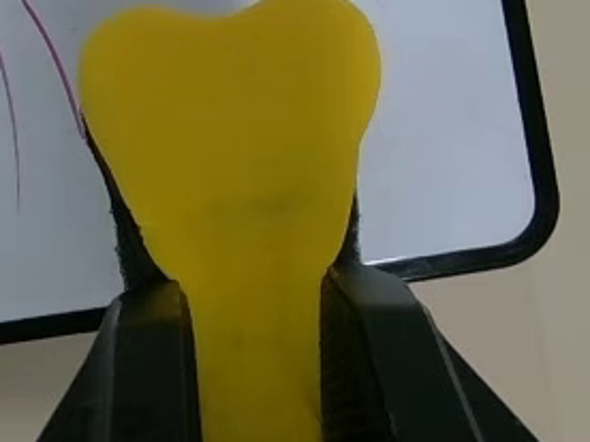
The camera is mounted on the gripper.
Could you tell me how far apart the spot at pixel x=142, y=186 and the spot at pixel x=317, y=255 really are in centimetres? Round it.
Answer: Roughly 2 centimetres
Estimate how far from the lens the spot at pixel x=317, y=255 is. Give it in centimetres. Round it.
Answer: Roughly 9 centimetres
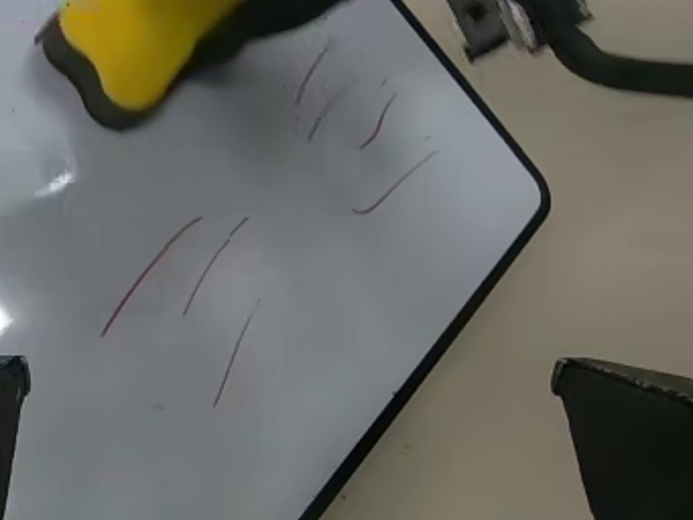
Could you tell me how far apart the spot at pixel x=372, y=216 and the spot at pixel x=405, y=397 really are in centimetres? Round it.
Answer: Roughly 7 centimetres
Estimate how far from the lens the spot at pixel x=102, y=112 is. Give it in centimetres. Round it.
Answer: Roughly 23 centimetres
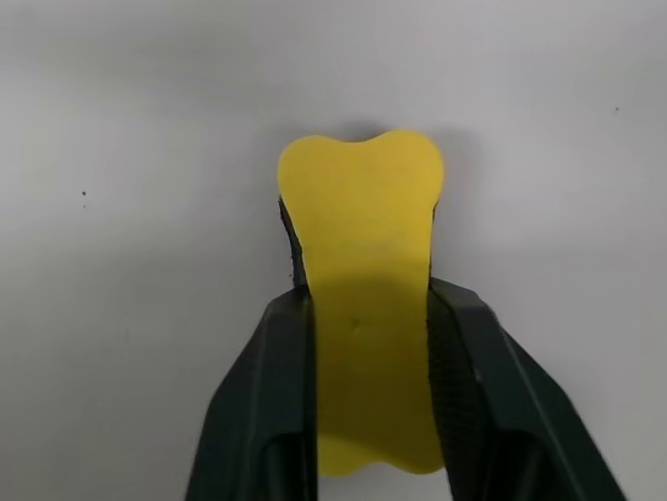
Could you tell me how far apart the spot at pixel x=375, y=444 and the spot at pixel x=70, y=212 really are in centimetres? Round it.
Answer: Roughly 8 centimetres
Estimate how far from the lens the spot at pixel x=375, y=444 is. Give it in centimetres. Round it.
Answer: Roughly 9 centimetres
